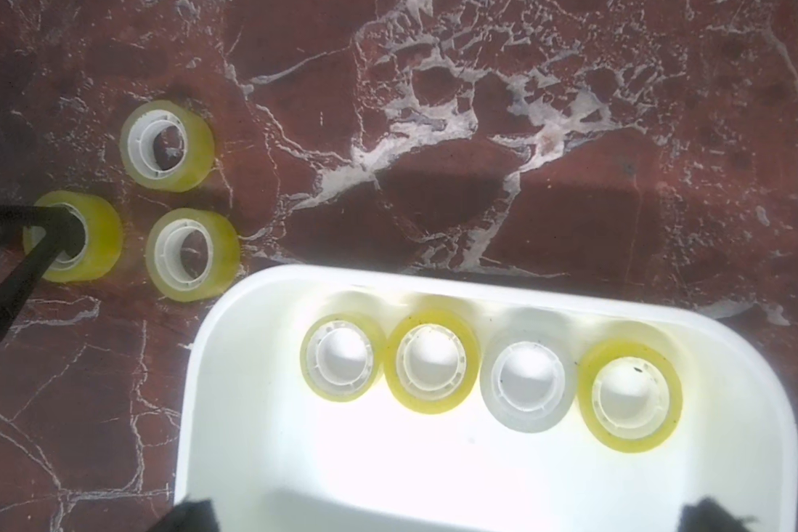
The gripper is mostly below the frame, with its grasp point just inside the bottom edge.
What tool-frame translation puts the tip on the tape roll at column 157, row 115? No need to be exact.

Left by 6 in, then up by 1 in, then forward by 8 in

